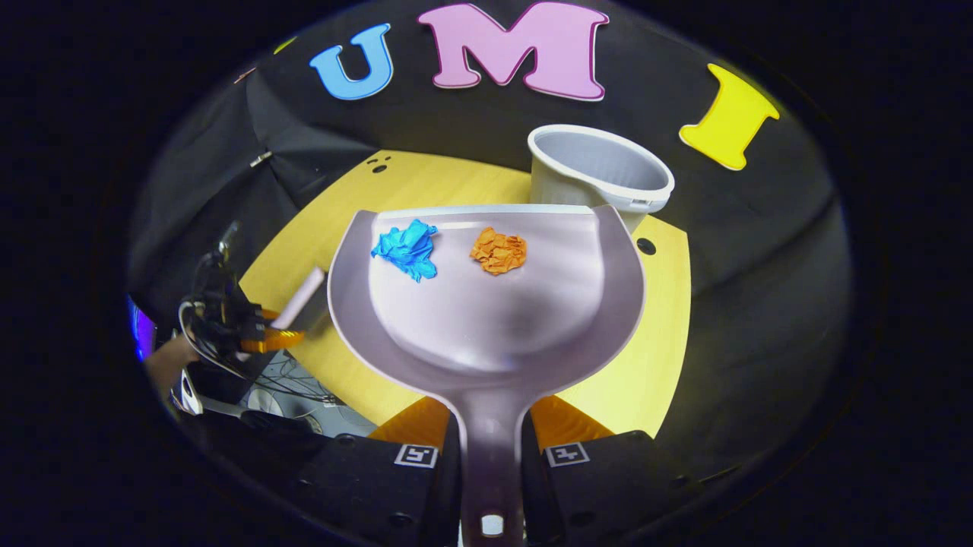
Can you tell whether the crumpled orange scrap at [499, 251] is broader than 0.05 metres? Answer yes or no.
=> No.
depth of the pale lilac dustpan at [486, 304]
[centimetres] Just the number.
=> 15.6
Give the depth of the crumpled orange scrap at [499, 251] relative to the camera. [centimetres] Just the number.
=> 16.6
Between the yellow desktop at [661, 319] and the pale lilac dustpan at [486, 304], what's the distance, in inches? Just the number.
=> 13.5
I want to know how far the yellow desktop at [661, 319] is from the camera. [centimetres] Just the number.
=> 32.7
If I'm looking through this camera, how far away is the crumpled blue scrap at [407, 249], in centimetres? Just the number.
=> 16.2
